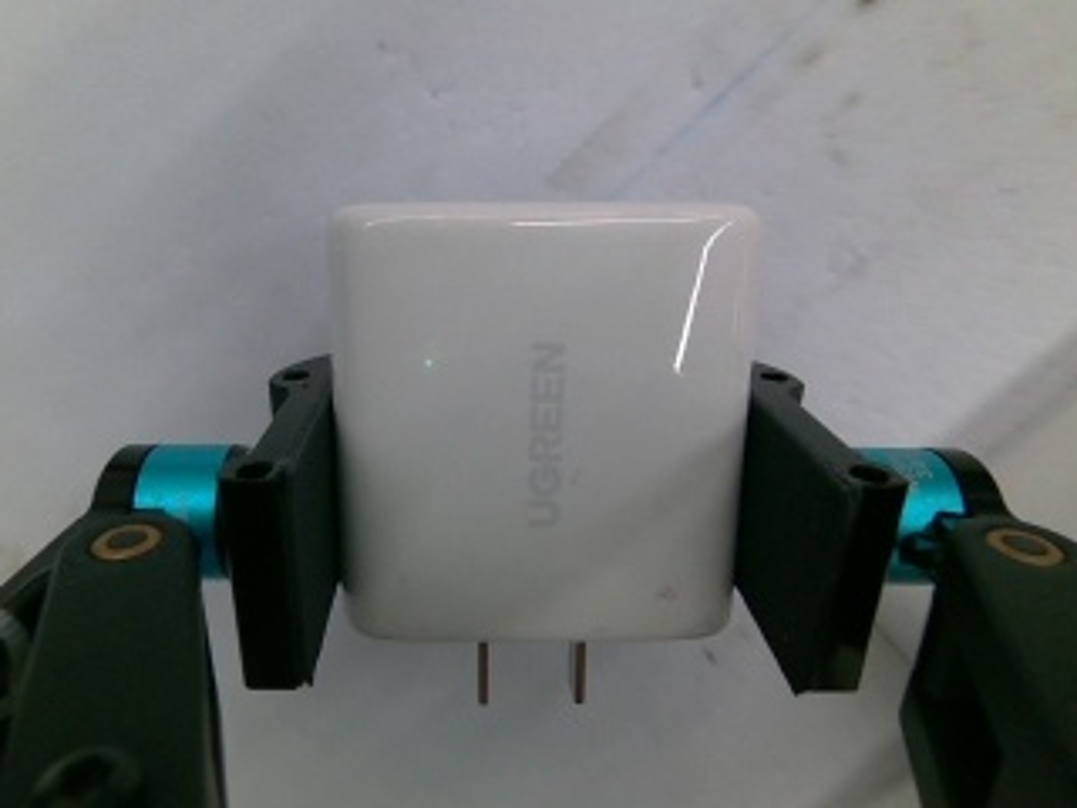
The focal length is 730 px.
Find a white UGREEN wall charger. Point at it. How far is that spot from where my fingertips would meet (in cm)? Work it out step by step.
Where the fingertips would meet: pixel (523, 452), depth: about 11.4 cm
White UGREEN wall charger: pixel (516, 516), depth: about 8.0 cm
Ahead = object depth - fingertip depth = 8.0 - 11.4 = -3.4 cm
Right of the fingertips: about -0.4 cm
Down from the fingertips: about 0.5 cm
Distance = sqrt(ahead^2 + right^2 + down^2) = sqrt((-3.4)^2 + (-0.4)^2 + 0.5^2) = 3.5 cm
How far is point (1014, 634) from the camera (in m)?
0.059
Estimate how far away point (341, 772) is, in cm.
14.0
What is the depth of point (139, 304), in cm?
12.3
